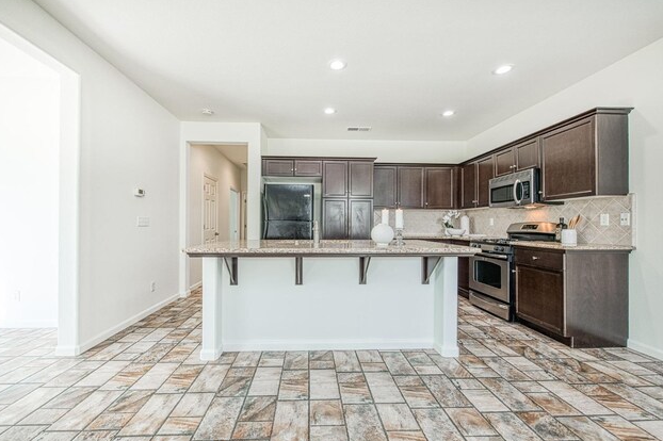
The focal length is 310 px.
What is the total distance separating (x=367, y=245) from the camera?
2727 millimetres

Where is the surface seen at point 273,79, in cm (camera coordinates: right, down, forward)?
(-60, -146, 324)

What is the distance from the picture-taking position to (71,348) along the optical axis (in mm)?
2555

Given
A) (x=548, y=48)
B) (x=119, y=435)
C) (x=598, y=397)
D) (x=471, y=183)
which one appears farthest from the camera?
(x=471, y=183)

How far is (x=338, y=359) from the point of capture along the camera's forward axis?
8.25 feet

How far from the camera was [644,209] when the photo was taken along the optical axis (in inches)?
105

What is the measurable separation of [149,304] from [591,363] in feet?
14.5

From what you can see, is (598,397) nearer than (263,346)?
Yes

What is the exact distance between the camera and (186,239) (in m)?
4.59

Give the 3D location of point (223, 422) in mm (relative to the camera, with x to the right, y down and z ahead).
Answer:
(-593, 1106, 1713)

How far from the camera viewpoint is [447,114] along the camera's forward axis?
4269mm

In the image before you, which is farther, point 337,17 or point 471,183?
point 471,183

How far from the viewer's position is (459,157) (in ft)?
18.8

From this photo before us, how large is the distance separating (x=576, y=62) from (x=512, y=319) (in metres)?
2.64

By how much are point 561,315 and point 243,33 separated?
3638 mm

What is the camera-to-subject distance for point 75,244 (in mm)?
2587

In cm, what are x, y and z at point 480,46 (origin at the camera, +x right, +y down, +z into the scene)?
(123, -144, 261)

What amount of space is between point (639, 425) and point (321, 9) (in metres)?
3.15

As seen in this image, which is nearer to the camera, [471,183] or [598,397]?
[598,397]

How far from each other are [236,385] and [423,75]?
3.16 m

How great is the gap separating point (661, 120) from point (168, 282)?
17.9 ft

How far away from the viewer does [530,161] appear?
3.63 metres

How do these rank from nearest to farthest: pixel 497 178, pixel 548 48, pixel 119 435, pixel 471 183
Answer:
1. pixel 119 435
2. pixel 548 48
3. pixel 497 178
4. pixel 471 183
